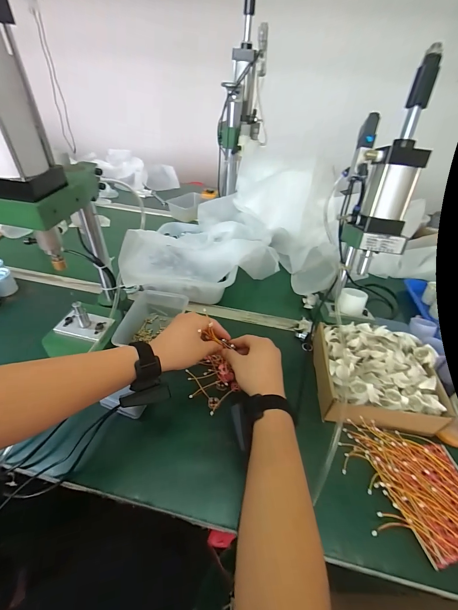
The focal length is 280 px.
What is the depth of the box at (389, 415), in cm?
51.4
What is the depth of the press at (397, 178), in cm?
53.8
